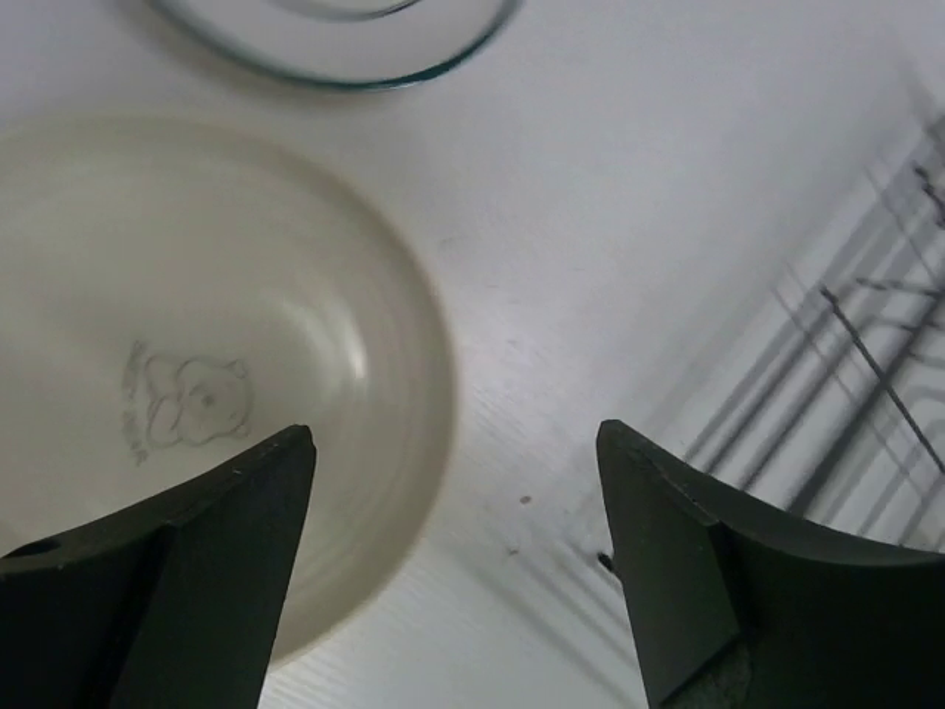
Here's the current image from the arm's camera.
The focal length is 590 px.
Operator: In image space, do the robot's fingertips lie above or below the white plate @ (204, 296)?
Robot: below
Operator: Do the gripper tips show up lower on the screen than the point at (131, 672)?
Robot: no
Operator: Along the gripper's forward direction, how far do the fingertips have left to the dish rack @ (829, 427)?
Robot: 11.3 cm
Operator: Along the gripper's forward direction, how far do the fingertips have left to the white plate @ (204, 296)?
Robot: 8.0 cm
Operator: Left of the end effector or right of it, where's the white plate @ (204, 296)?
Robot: left
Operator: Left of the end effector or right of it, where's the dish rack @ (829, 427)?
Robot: right
